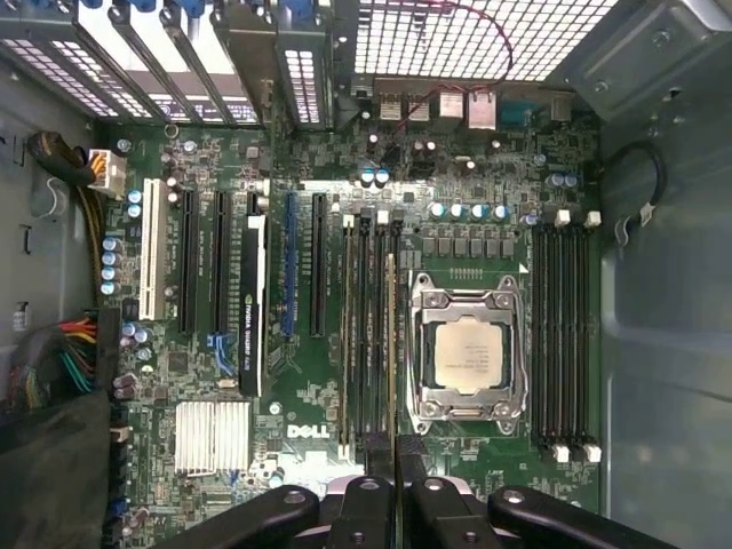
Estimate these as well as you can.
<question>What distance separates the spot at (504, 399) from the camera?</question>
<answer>28.8 cm</answer>
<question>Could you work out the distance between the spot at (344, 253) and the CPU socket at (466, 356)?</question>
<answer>10.1 cm</answer>
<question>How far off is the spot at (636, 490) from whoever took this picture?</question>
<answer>26.3 cm</answer>
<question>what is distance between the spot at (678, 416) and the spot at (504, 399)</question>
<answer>9.3 cm</answer>
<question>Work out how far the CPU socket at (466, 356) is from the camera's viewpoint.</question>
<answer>28.7 cm</answer>
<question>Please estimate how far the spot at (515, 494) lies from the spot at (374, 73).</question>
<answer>23.0 cm</answer>
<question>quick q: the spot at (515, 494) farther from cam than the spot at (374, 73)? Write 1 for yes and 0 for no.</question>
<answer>0</answer>
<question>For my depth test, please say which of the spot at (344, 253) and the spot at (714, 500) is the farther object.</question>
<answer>The spot at (344, 253)</answer>
